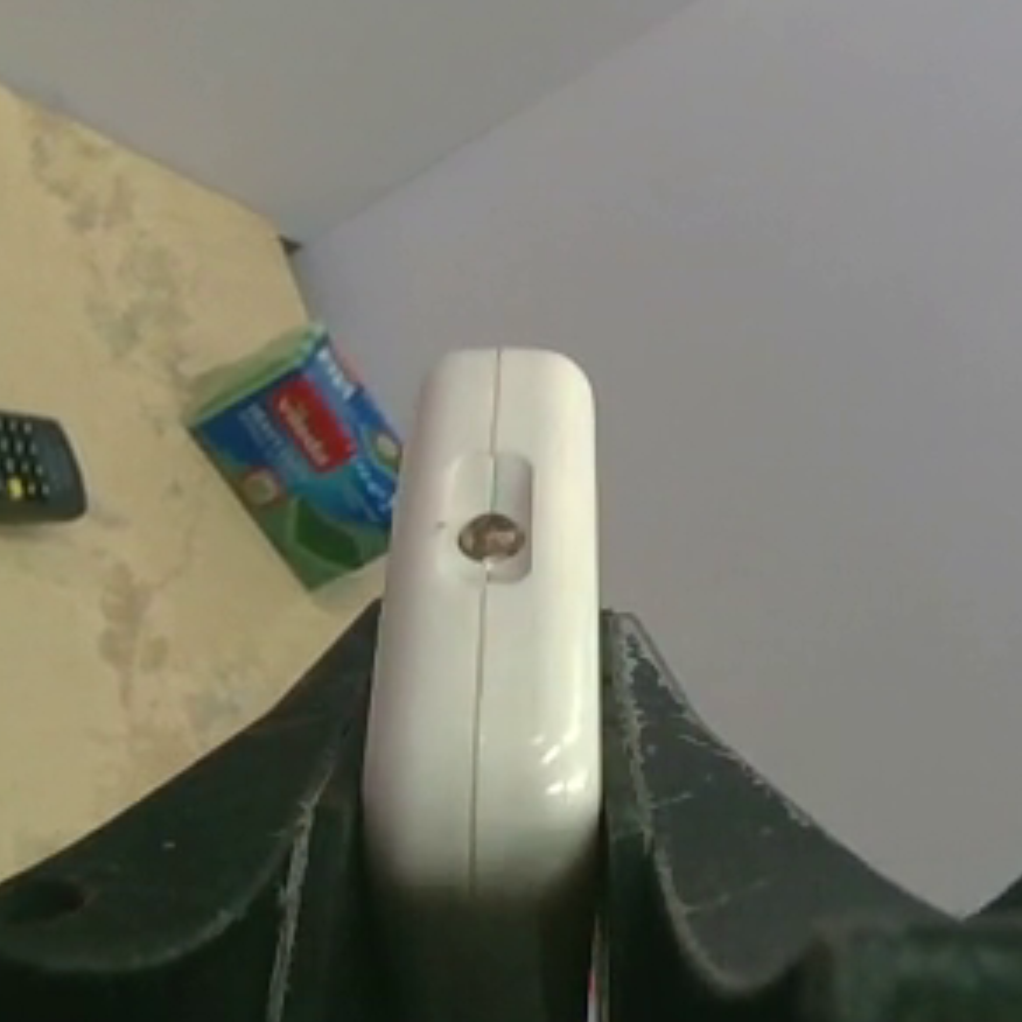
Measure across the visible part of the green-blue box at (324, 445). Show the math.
Physical span ≈ 8.7 cm
Edges: (245, 503), (375, 409)
Span in the image = √((375 - 245)² + (503 - 409)²) = 160 px
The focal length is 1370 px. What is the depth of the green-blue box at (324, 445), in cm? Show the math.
Distance from the camera = focal length · physical span / span in the image = 1370 · 8.7 / 160 = 74.5 cm
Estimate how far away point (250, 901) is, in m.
0.073
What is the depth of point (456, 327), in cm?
95.6
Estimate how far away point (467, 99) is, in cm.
93.2
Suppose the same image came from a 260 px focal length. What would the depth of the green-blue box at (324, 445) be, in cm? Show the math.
Distance from the camera = focal length · physical span / span in the image = 260 · 8.7 / 160 = 14.1 cm
